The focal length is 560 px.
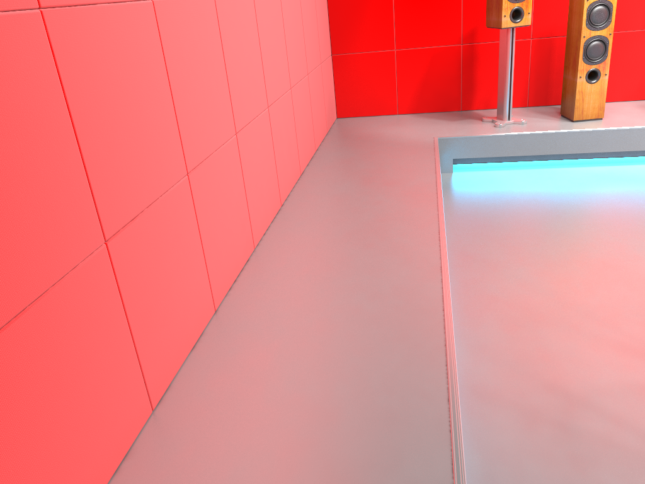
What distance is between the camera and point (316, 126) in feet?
12.3

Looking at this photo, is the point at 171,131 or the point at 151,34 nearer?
the point at 151,34

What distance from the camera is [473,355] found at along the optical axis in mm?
1991

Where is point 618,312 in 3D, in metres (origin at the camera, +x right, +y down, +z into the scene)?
(1.14, 0.27, 2.15)

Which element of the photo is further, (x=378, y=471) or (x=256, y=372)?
(x=256, y=372)

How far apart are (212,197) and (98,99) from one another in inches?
27.3

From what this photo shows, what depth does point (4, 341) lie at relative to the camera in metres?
0.98

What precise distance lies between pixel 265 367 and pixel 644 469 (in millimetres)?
1058

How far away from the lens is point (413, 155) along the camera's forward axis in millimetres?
3441

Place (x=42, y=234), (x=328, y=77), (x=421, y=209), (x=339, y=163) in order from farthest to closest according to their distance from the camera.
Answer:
(x=328, y=77), (x=339, y=163), (x=421, y=209), (x=42, y=234)

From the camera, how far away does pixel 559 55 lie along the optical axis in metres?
4.14

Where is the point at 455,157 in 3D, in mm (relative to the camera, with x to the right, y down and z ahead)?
(906, -572, 3797)

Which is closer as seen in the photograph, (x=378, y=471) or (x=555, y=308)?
(x=378, y=471)

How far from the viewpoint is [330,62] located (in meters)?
4.35

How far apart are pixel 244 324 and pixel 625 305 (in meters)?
1.48

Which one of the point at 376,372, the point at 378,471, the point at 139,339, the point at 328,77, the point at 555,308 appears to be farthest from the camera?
the point at 328,77

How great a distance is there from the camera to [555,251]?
8.70 feet

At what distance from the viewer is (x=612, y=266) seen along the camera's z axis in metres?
2.47

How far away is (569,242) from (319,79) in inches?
80.6

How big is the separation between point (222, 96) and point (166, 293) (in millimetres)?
821

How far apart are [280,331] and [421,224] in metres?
0.95

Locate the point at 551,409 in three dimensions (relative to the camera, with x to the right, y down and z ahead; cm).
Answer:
(70, 51, 171)

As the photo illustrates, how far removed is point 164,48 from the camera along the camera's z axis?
62.6 inches
